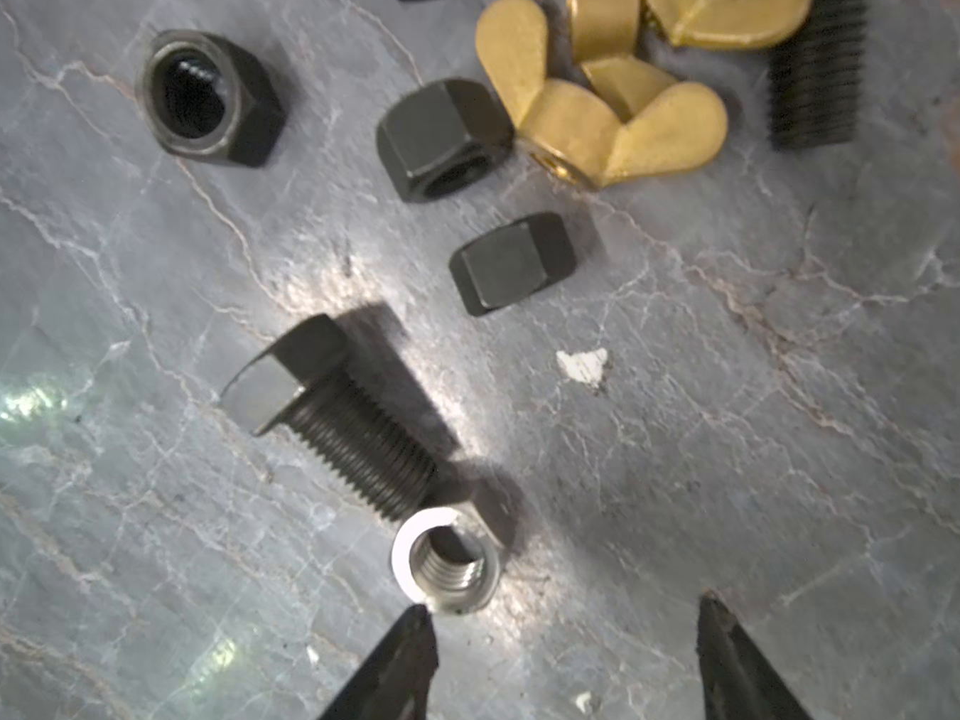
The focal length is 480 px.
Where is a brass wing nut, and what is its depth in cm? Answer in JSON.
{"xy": [596, 152], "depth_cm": 8.4}
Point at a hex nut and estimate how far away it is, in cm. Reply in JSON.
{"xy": [207, 96], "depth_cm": 9.9}
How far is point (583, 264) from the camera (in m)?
0.103
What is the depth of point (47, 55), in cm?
10.2
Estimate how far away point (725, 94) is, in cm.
9.5
